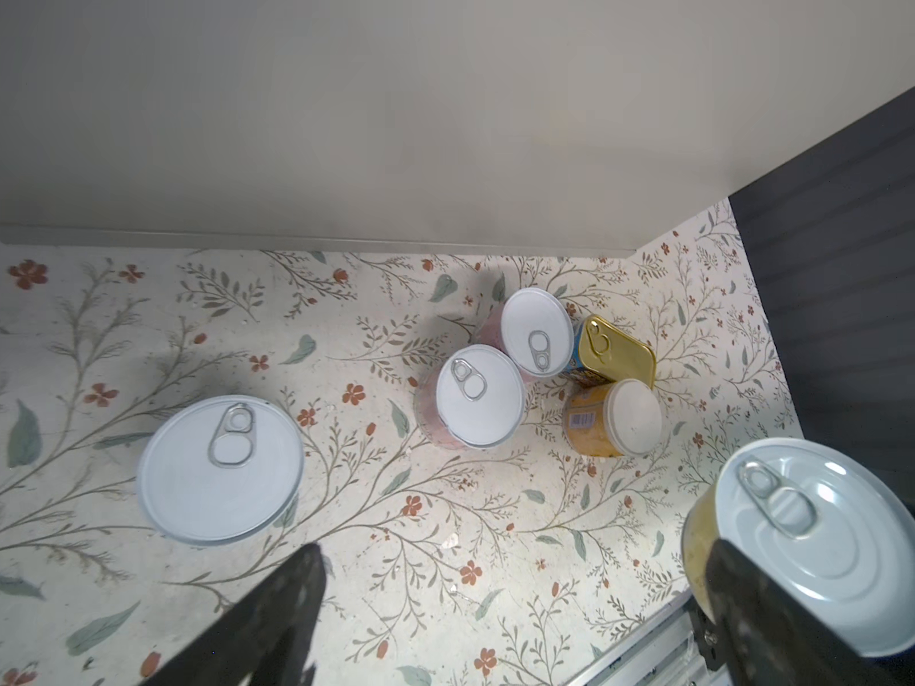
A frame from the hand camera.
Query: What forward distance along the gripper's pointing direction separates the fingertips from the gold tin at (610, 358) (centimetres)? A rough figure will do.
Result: about 28 centimetres
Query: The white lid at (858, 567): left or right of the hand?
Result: right
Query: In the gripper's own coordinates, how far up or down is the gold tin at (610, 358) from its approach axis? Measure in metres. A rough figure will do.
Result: 0.10 metres down
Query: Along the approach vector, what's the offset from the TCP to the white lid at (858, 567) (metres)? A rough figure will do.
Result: about 0.03 metres
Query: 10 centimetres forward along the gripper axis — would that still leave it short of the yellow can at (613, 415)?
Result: yes
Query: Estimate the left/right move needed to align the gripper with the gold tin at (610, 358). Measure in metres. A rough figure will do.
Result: 0.10 metres to the right
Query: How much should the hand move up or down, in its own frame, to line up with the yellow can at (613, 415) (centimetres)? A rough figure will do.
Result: 12 centimetres down
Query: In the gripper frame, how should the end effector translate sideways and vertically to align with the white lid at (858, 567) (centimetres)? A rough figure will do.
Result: 14 centimetres to the right and 5 centimetres down
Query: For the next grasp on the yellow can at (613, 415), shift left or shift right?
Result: right
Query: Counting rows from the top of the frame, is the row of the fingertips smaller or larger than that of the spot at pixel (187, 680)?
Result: smaller
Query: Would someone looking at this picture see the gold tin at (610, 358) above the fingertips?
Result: yes
